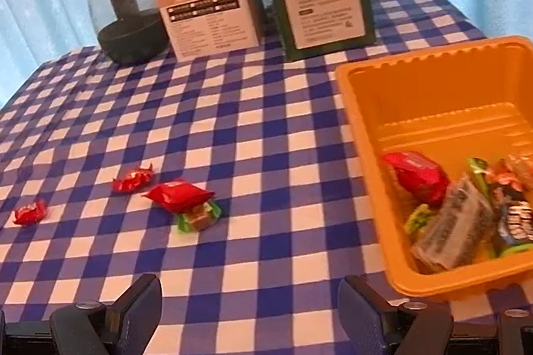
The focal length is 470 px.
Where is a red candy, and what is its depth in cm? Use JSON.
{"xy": [421, 176], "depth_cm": 32.7}
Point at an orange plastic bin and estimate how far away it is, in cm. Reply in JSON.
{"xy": [493, 98], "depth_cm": 43.6}
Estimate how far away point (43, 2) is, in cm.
107.6
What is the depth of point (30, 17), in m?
1.105
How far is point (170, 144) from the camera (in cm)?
52.8
